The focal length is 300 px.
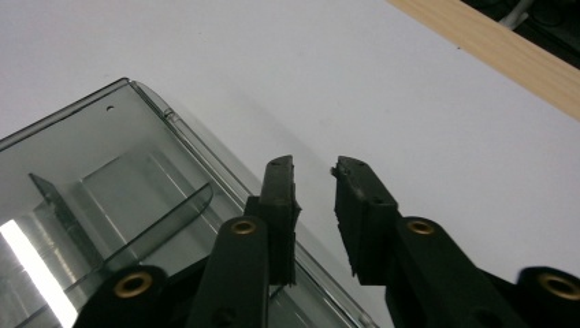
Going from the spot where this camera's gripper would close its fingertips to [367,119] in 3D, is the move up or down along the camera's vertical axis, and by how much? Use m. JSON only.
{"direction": "up", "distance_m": 0.037}

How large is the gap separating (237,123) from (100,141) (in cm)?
8.3

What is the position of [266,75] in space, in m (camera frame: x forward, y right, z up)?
(0.215, -0.017, 0.063)

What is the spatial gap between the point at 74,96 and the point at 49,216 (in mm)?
82

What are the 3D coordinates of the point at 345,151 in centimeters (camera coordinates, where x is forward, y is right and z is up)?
(19.1, 3.6, 0.8)

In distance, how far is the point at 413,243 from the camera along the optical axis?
0.212 ft

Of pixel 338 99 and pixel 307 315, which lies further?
pixel 338 99

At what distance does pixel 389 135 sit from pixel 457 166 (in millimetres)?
48

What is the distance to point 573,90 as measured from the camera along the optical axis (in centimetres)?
26.6

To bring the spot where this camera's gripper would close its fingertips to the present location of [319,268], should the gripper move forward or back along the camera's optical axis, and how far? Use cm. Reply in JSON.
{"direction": "forward", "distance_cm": 4.3}

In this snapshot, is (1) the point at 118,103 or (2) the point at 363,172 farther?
(1) the point at 118,103

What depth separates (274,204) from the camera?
0.252 ft

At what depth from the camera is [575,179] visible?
19.5cm

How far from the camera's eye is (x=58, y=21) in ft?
0.727

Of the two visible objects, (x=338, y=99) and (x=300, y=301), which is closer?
(x=300, y=301)

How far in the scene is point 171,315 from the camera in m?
0.059

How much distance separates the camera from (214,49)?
22.2 centimetres

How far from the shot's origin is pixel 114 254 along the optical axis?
0.149 meters

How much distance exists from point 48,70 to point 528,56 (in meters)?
0.403

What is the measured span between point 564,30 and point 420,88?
5.381ft

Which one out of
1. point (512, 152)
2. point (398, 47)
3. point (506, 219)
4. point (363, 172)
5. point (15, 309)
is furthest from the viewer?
point (398, 47)

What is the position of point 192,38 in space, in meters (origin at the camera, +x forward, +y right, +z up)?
(0.226, -0.074, 0.095)

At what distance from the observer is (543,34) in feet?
4.209

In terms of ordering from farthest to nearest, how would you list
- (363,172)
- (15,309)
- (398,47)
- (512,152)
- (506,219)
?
(398,47) > (512,152) > (506,219) > (15,309) > (363,172)

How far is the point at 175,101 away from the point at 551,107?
276 millimetres

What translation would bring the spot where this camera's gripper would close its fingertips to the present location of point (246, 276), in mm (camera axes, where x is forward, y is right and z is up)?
(-57, -17, -15)

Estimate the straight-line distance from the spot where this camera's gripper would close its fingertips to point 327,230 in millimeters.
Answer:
63
